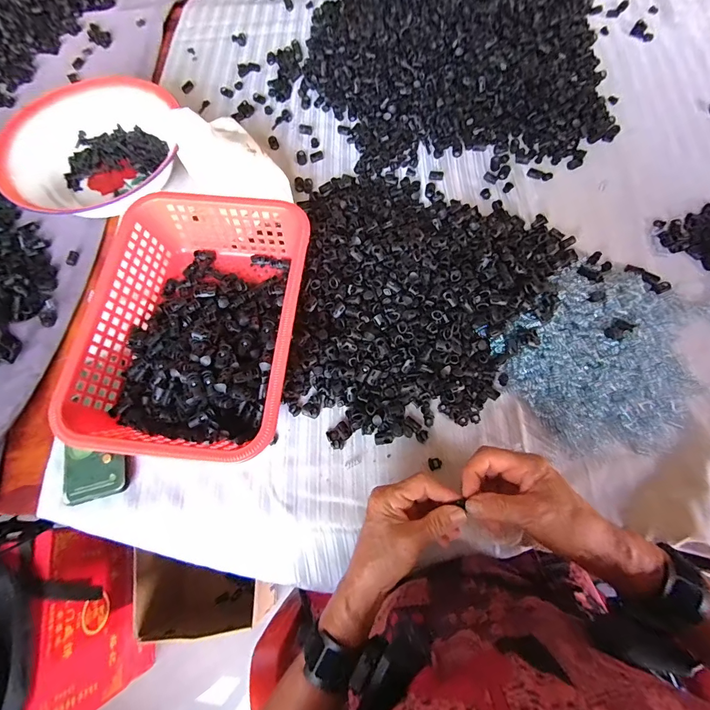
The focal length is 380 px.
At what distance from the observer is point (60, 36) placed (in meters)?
0.682

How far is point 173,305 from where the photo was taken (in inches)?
17.81

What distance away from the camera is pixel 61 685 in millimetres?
555

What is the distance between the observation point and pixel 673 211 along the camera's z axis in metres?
0.508

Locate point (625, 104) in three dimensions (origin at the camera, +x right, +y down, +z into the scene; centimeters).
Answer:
(42.1, -38.9, 58.3)

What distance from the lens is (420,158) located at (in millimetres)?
549

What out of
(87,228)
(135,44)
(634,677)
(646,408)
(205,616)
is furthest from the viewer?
(205,616)

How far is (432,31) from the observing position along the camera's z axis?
0.573 meters

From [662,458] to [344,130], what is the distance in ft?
1.960

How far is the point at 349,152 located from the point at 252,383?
389mm

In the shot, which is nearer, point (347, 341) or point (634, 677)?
point (634, 677)

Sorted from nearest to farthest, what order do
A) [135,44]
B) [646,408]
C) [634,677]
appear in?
[634,677] < [646,408] < [135,44]

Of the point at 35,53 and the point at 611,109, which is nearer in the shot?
the point at 611,109

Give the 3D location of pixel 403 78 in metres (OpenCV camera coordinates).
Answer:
(0.075, -0.427, 0.579)

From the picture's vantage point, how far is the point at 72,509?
40.0cm

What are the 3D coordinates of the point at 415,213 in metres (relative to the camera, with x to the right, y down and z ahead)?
(0.080, -0.188, 0.498)

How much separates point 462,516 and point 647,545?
149 millimetres

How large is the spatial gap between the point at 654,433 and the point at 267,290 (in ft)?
1.547

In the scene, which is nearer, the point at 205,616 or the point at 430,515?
the point at 430,515

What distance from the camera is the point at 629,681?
0.240 m

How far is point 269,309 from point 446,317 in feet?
0.684

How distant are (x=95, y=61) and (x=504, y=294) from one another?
2.642ft

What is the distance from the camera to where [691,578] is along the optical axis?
0.973 feet
